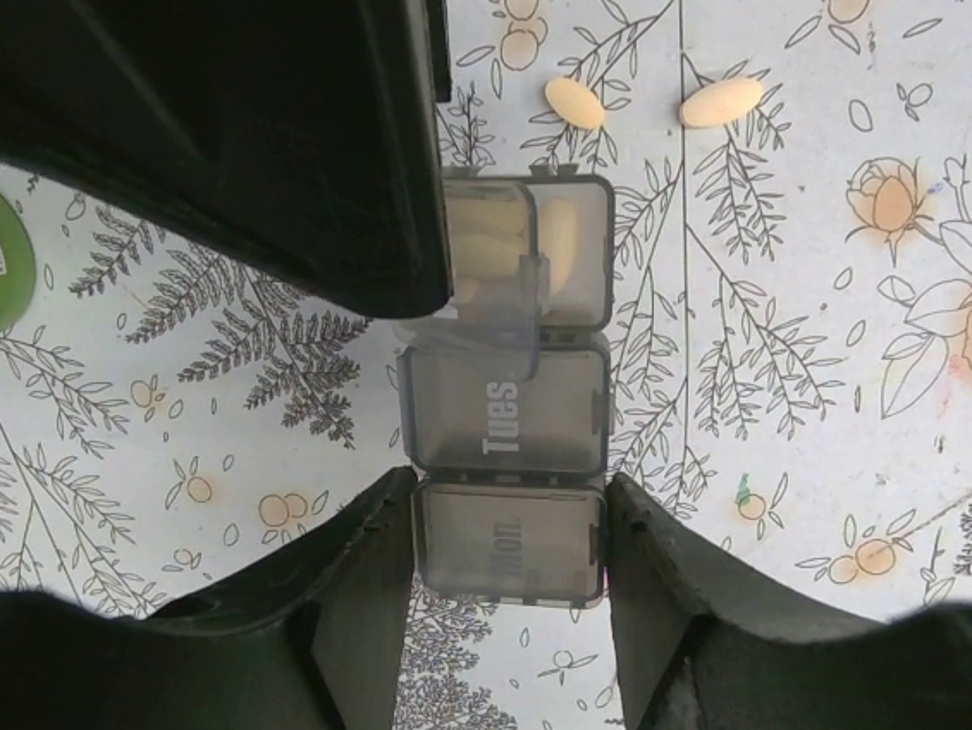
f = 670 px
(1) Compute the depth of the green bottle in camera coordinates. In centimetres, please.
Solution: The depth is 17.5 cm.
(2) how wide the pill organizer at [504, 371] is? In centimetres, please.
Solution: Close to 3.9 cm.
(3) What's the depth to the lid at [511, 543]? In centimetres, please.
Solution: Depth: 13.4 cm.
